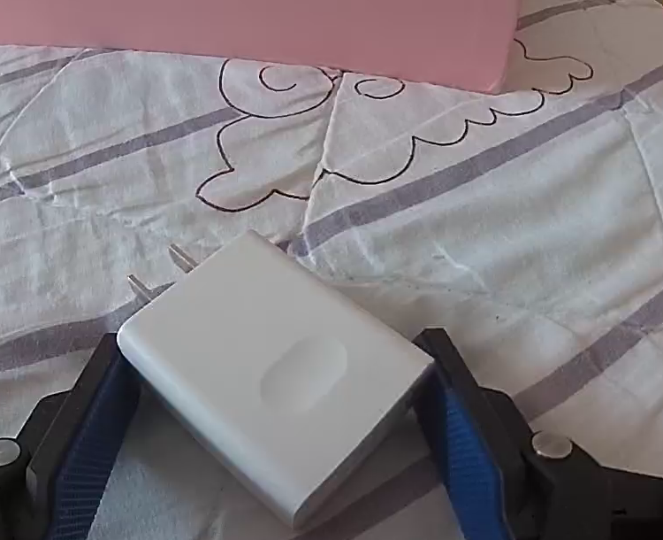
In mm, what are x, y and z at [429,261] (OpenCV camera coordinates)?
(24, -2, 135)

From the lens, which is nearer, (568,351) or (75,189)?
(568,351)

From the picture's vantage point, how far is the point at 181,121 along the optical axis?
0.542 feet

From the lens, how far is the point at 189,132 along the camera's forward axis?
0.162 m

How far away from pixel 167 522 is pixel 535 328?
9.1 centimetres

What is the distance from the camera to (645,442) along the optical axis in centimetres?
10.6

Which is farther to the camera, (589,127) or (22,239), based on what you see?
(589,127)

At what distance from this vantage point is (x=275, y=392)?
3.72 inches

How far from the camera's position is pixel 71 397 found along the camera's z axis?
8.9cm

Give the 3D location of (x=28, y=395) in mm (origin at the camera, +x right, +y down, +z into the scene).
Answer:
(-68, 30, 108)

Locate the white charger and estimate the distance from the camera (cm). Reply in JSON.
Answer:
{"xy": [280, 381], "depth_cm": 9.6}

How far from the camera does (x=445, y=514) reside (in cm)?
9.8

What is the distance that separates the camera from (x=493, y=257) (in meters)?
0.136

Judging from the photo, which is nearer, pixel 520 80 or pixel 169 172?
pixel 169 172

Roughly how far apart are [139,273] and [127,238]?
0.49 inches

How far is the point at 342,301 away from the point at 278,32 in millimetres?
116

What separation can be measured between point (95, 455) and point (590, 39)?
0.240m

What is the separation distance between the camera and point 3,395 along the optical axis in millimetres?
107
